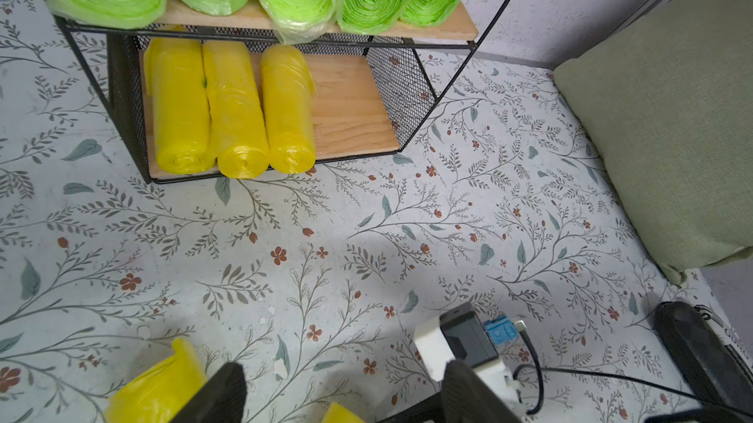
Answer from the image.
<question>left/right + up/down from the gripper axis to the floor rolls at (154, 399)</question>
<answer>left 125 mm, then down 95 mm</answer>
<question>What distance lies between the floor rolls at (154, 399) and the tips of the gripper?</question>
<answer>approx 165 mm</answer>
